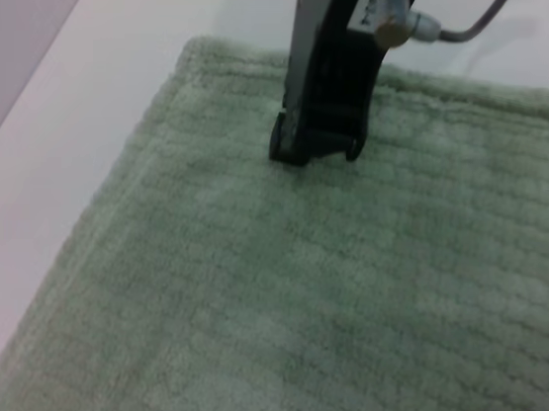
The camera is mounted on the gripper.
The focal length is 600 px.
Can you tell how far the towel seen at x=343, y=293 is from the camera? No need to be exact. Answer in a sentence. It's roughly 24cm from the lens.
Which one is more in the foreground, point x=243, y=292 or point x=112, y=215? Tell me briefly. Point x=243, y=292.
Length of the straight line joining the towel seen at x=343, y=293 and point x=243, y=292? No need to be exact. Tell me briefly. Roughly 4cm in a straight line.
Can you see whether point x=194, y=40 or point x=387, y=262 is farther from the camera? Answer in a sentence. Point x=194, y=40 is more distant.
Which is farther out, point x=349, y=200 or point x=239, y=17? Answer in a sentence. Point x=239, y=17 is deeper.
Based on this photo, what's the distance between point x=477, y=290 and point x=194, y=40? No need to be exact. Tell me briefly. About 21cm.
